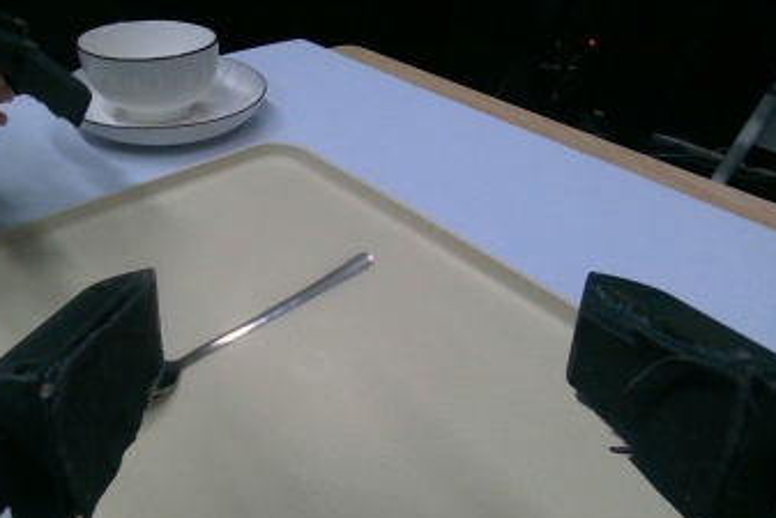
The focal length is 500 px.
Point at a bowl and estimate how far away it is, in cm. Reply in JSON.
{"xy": [150, 61], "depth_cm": 37.3}
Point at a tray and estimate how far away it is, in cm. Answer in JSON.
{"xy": [381, 429], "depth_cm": 22.5}
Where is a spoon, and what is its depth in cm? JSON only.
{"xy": [360, 261], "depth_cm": 31.4}
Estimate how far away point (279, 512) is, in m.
0.196
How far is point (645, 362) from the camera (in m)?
0.071
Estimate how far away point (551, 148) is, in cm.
45.6
